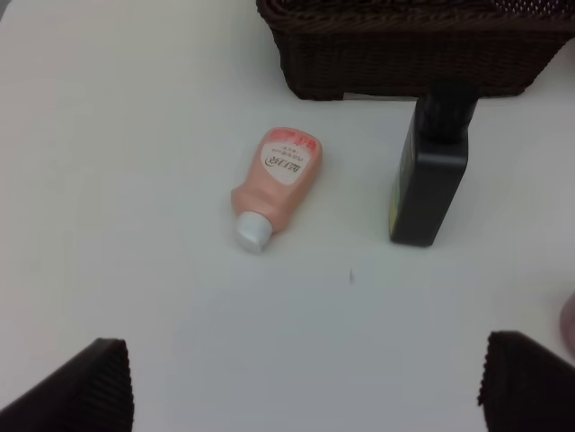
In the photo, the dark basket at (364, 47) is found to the right of the gripper.
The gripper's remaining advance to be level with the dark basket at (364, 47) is 15.2 inches.
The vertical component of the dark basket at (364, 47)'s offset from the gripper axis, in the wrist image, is 1.1 inches up.
